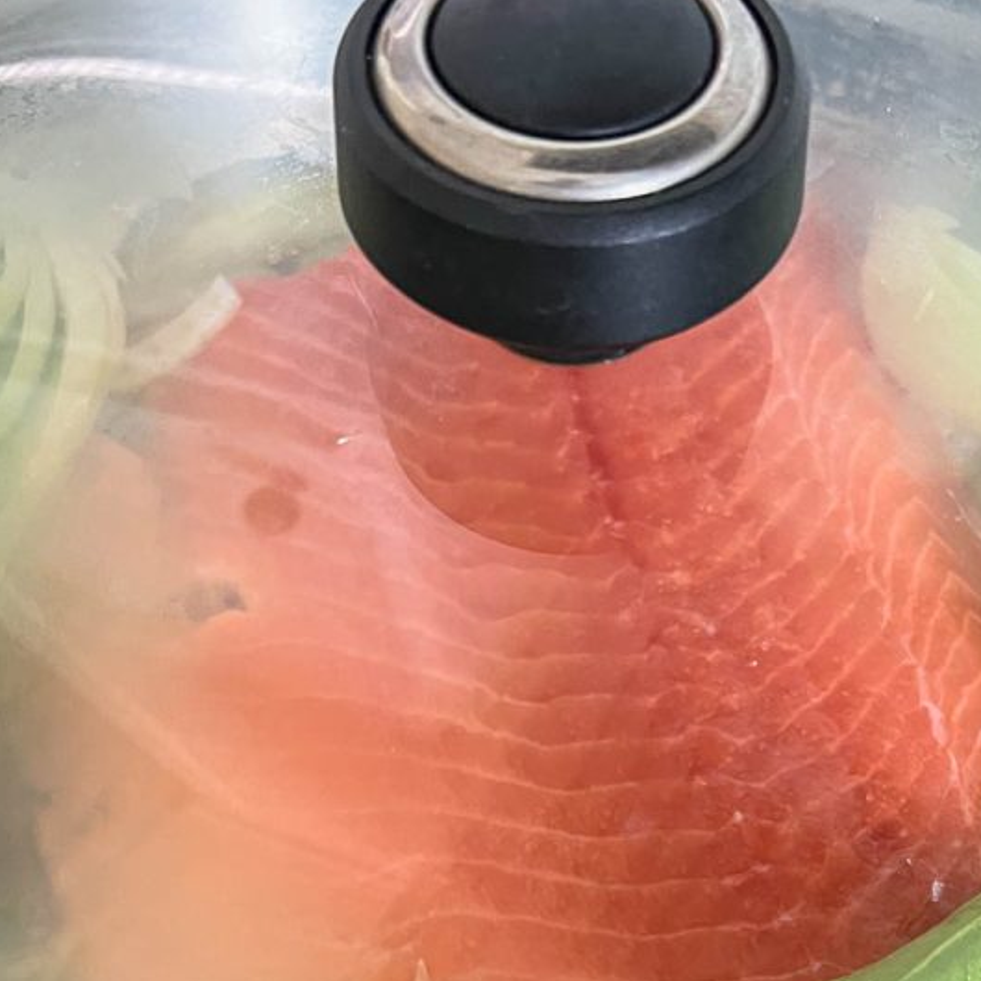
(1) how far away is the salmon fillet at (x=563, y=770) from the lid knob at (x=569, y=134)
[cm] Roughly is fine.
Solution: Roughly 10 centimeters in a straight line.
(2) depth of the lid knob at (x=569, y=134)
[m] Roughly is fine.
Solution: I'd estimate 0.34 meters.
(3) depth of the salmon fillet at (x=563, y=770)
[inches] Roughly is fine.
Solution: 16 inches or so.
